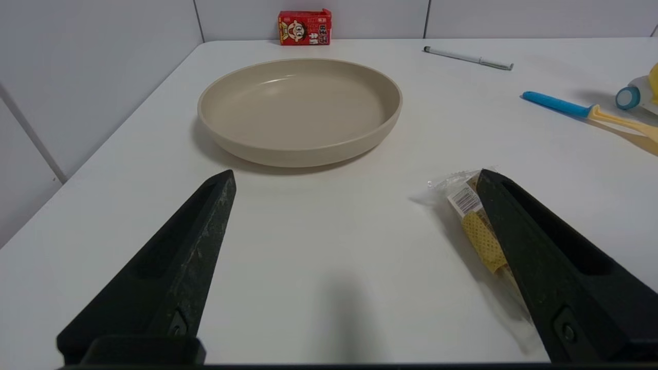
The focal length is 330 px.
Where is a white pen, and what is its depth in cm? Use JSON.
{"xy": [476, 59], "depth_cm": 49.8}
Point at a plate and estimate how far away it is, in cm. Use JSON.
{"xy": [295, 112], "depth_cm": 38.0}
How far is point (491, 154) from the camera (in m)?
0.316
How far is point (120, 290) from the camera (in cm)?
7.0
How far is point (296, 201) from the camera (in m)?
0.273
